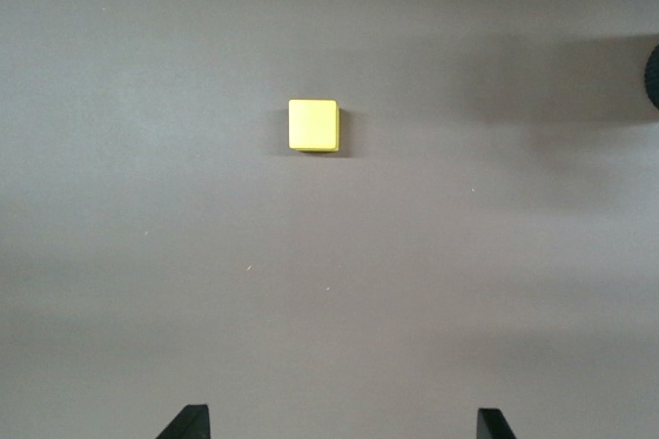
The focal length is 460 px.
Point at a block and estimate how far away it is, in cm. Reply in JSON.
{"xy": [313, 117], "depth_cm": 47.5}
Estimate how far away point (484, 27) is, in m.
0.504
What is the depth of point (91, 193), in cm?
53.7
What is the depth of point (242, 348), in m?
0.568
